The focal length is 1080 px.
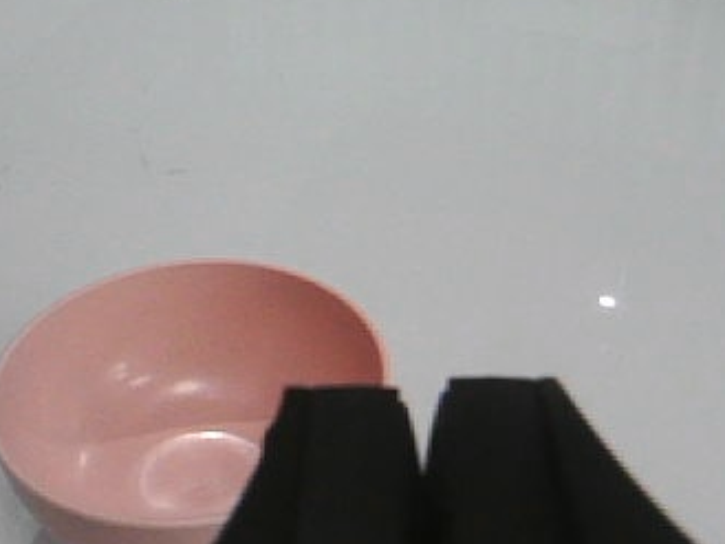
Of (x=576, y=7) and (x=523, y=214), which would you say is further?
(x=576, y=7)

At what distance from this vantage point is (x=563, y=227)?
0.573 metres

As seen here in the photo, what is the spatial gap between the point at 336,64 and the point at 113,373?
368 mm

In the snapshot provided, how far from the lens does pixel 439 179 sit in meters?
0.608

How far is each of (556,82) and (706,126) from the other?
0.335 ft

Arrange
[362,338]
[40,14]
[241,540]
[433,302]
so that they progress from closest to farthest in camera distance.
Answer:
[241,540] → [362,338] → [433,302] → [40,14]

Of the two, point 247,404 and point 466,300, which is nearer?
point 247,404

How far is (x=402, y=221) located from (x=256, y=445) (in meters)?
0.187

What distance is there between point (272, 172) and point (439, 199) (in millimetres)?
96

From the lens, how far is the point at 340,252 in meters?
0.548

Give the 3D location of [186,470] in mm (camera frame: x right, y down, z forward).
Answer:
(-66, 73, 417)

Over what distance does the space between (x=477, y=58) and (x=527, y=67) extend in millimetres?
36

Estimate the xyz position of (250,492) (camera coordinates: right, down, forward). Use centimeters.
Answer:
(-0.9, 1.8, 9.3)

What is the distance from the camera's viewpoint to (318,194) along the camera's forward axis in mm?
591

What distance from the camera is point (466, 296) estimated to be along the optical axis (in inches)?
20.49

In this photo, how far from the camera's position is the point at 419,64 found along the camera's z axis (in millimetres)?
731

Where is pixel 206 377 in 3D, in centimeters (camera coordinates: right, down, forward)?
(-6.1, 4.1, 43.5)

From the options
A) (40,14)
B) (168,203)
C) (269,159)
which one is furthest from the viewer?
(40,14)

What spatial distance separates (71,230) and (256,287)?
16.4 cm

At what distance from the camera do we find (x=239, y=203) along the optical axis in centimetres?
58.0

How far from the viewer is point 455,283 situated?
530mm

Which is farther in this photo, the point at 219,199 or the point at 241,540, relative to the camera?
the point at 219,199

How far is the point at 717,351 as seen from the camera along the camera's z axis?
0.494 m
